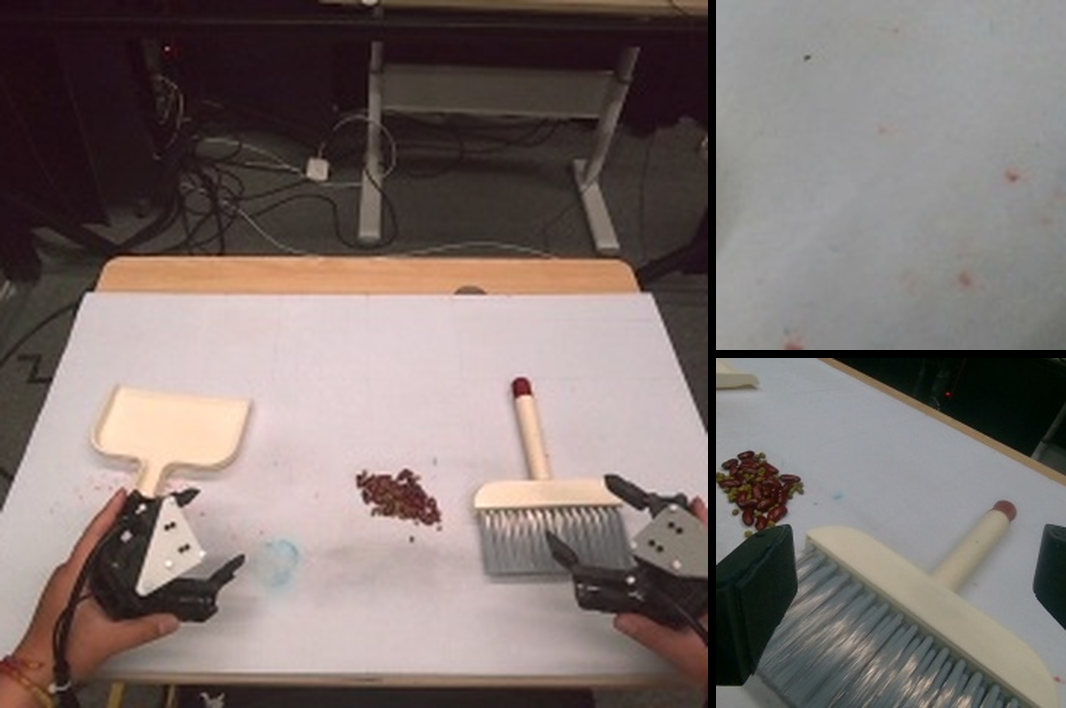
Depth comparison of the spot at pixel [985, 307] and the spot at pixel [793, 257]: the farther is the spot at pixel [793, 257].
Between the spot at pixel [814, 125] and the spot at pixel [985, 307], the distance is 3 inches.
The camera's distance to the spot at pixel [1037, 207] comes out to 6 inches.
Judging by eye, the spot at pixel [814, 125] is 8 inches from the camera.
